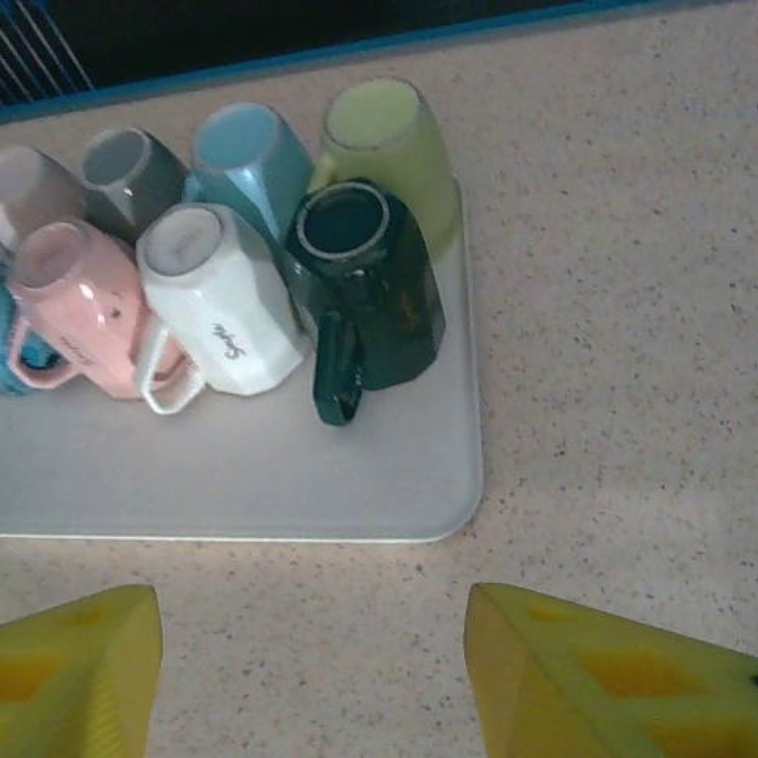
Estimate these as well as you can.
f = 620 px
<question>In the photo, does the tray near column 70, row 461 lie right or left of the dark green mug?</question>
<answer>left</answer>
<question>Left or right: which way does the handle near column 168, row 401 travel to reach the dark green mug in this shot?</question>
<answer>right</answer>
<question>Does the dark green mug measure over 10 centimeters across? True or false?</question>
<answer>False</answer>
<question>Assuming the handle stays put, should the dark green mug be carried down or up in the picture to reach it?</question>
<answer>down</answer>
